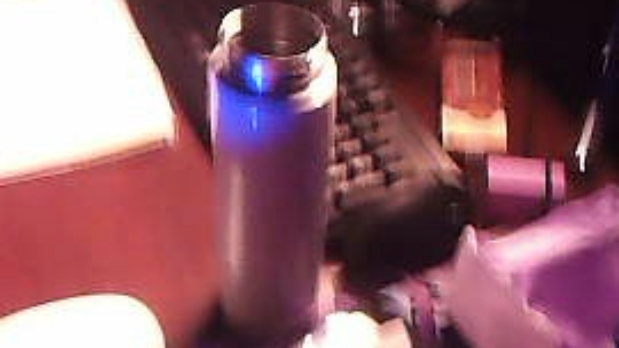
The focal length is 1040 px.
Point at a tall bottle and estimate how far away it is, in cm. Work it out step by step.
Location: (271, 67)
Opposite edges: (214, 171), (326, 171)
Size in the image = 326 - 214 = 112 px
True size ≈ 6.2 cm
Distance = focal length × true size / size in the image = 1040 × 6.2 / 112 = 57.6 cm
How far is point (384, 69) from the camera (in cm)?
87.3
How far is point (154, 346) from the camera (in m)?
0.631
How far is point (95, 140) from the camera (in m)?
0.767
